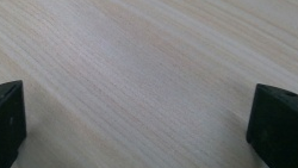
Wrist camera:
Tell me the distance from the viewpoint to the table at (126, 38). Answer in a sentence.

Relative to the camera, the table at (126, 38) sits at a depth of 12 cm.

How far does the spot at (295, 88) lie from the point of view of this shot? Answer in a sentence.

From the lens, the spot at (295, 88) is about 12 cm away.

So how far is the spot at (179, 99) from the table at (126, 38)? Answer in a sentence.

Between the spot at (179, 99) and the table at (126, 38), the distance is 4 cm.

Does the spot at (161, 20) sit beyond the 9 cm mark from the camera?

Yes.

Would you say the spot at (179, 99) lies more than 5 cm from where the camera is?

Yes.

